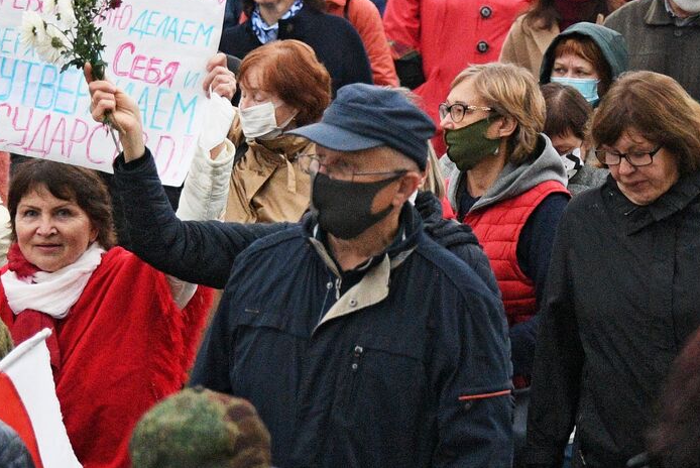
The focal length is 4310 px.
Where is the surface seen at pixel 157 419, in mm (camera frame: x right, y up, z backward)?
(-319, -307, -7143)

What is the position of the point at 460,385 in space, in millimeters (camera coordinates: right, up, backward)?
(259, -357, -10117)

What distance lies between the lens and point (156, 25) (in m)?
14.5

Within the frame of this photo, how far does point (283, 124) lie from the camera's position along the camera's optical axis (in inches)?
550

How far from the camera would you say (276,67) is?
13.9 meters

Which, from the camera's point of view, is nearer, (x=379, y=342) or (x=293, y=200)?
(x=379, y=342)

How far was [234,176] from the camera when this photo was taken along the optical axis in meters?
14.3

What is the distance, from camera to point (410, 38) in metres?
21.6

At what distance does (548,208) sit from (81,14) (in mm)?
2163

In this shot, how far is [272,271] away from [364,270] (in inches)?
11.4

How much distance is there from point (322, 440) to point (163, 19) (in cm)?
455

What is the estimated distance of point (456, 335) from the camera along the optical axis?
1016 centimetres

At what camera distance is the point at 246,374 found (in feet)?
33.8

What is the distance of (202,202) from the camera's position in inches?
503

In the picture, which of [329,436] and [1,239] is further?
[1,239]

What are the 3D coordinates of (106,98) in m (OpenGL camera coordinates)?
(-0.64, 0.36, -11.34)

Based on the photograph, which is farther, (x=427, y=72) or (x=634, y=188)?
(x=427, y=72)

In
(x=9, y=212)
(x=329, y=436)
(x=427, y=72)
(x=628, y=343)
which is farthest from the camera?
(x=427, y=72)

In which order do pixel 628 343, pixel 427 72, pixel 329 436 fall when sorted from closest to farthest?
pixel 329 436
pixel 628 343
pixel 427 72

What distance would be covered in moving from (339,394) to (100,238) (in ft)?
8.98

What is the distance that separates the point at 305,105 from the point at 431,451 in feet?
12.6

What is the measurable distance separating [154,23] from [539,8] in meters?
5.58

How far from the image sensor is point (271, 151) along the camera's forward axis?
46.4ft
